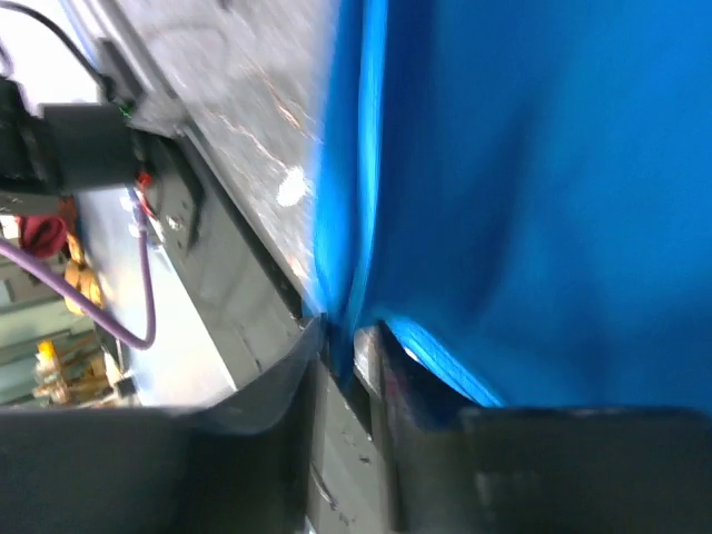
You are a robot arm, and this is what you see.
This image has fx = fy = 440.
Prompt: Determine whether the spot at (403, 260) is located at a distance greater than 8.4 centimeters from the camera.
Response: Yes

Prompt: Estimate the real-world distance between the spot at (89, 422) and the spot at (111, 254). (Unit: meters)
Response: 0.614

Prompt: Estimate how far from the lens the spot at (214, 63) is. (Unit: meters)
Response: 0.234

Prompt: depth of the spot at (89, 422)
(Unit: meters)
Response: 0.034

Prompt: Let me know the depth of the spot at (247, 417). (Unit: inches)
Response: 2.7

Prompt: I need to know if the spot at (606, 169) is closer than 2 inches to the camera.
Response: No

